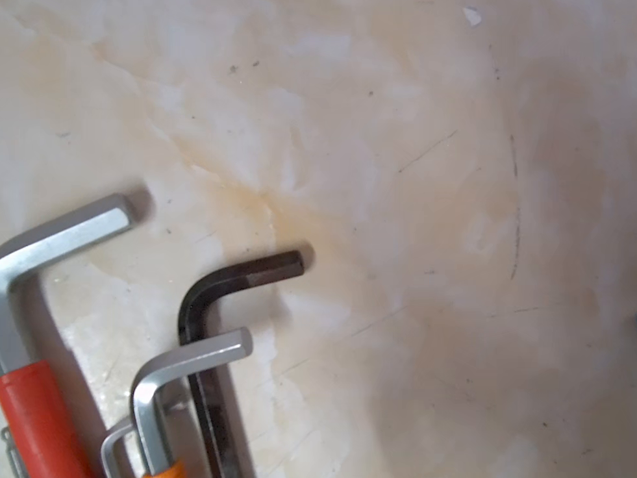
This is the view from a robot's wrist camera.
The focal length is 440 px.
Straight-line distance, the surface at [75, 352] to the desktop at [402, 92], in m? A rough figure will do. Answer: 0.13 meters
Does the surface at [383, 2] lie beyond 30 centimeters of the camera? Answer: no
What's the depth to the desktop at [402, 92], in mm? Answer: 151 millimeters
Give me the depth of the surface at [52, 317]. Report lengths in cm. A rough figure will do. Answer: 14 centimeters
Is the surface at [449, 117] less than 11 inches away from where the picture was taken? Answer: yes
